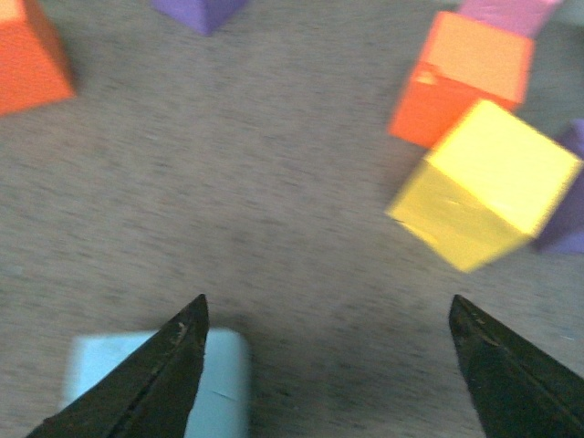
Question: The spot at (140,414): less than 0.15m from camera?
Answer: yes

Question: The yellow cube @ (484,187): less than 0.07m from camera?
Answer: no

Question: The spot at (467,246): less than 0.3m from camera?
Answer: yes

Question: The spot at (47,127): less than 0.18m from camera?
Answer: no

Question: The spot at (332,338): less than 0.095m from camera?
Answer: no

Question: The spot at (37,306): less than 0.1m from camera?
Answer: no

